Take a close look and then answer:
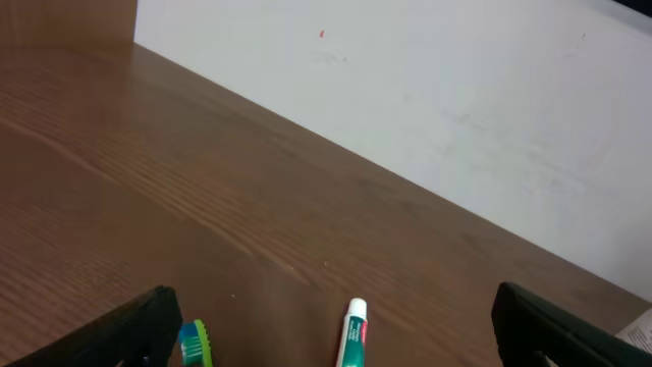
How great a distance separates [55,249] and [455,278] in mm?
424

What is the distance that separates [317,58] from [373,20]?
0.112 m

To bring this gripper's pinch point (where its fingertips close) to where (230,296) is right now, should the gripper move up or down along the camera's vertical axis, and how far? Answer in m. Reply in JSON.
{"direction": "down", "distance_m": 0.062}

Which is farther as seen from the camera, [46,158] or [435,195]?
[435,195]

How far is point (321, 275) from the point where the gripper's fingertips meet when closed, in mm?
255

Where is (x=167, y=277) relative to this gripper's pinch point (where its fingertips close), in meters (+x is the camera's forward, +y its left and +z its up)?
(0.178, 0.133, -0.044)

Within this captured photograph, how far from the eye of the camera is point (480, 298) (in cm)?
41.8

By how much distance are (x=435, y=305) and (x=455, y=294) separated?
4.6cm

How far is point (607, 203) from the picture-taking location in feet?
1.820

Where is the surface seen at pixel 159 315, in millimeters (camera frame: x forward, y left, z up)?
(85, 44, -34)

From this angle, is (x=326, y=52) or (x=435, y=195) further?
(x=435, y=195)

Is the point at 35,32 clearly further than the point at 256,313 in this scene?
Yes

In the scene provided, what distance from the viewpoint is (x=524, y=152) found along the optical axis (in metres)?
0.554

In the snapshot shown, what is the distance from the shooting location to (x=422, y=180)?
62.2 centimetres

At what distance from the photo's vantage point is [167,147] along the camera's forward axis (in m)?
0.420

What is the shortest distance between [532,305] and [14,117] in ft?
1.609

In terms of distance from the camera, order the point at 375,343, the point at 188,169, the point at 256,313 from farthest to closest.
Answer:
the point at 188,169
the point at 375,343
the point at 256,313

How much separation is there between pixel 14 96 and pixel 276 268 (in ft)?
1.223

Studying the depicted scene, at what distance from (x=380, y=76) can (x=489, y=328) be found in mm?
407

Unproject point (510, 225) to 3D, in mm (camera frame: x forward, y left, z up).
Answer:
(616, -342, -77)

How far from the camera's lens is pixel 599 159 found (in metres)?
0.529

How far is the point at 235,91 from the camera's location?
25.35 inches

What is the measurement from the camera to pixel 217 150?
45.7 centimetres

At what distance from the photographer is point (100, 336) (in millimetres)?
65

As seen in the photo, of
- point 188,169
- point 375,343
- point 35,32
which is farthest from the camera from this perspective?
point 35,32

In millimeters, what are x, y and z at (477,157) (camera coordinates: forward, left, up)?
(578, -261, 47)

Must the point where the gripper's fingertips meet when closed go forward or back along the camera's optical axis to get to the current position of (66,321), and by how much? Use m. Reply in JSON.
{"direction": "forward", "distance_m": 0.123}
